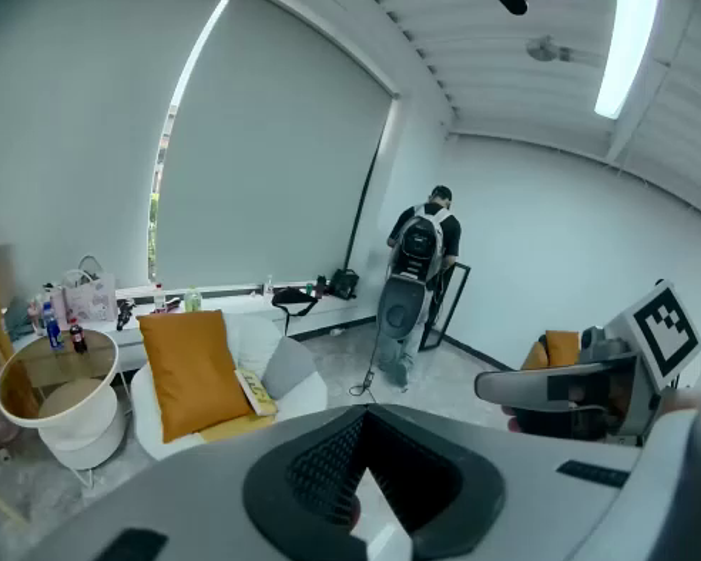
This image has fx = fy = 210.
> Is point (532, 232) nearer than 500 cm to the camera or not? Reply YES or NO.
YES
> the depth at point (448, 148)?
About 263.3 cm from the camera.
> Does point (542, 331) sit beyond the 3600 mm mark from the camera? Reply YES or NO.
NO
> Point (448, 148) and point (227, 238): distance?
About 296.2 cm.
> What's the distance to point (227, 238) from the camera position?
That's 138.3 cm.
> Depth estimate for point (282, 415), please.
Close to 87.1 cm.
